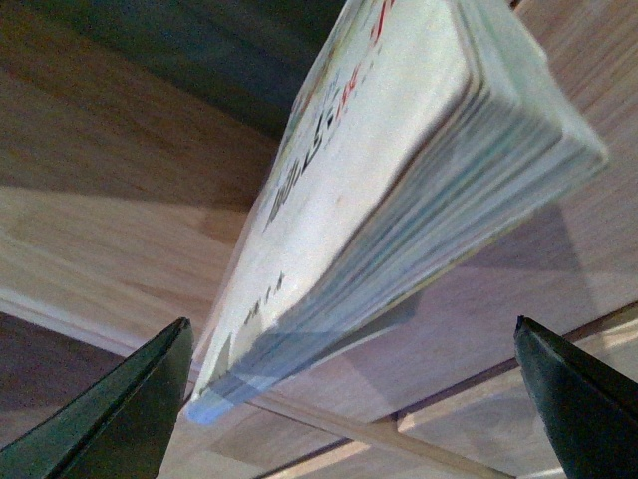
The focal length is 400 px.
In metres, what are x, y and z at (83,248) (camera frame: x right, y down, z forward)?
(-0.177, 0.004, 0.296)

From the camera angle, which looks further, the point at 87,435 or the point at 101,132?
the point at 101,132

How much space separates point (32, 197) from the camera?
30.1 cm

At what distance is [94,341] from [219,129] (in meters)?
0.28

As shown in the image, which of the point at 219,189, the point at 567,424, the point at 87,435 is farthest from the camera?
the point at 219,189

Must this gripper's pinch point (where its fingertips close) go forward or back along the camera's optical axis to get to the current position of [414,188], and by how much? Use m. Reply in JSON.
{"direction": "back", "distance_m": 0.044}

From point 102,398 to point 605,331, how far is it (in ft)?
0.84

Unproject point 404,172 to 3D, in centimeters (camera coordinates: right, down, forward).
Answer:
(1.2, -1.0, 5.5)

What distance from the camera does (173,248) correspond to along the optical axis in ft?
1.10

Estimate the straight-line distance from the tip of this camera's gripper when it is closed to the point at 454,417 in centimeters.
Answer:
26.2

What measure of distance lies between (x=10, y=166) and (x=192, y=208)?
0.466 ft

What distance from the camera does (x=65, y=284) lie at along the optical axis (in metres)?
0.27

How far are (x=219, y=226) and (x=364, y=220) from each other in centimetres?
33.2

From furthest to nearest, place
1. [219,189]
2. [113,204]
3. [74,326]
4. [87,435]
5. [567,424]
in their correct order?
[219,189], [113,204], [74,326], [567,424], [87,435]

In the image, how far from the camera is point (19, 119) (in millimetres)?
339

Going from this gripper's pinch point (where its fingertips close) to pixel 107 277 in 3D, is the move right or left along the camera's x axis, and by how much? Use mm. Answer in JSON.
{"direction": "left", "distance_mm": 164}

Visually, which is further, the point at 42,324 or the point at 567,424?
the point at 42,324

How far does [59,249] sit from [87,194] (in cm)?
6.0

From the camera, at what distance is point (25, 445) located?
61 mm

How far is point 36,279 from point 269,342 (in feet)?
0.83

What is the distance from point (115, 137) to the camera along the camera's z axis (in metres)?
0.38

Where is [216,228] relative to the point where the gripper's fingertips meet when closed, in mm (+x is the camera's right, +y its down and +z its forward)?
(-104, -38, 274)

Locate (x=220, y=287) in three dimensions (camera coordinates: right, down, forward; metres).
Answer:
(-0.082, 0.036, 0.331)

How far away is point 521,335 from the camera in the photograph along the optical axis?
0.10 meters

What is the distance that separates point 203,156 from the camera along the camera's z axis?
425mm

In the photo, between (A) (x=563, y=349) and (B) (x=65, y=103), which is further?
(B) (x=65, y=103)

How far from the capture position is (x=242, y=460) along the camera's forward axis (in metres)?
0.45
